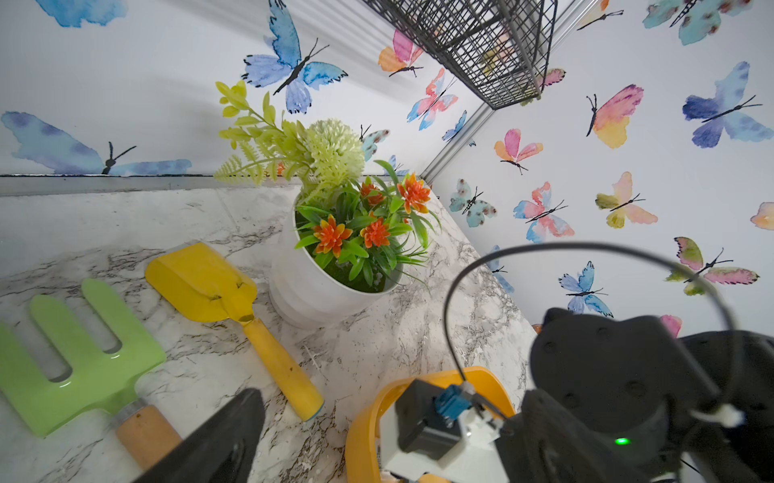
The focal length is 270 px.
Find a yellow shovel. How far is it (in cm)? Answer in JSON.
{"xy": [192, 275], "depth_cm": 25.0}
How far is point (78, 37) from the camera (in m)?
0.207
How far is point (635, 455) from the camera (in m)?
0.110
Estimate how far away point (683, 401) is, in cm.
11.0
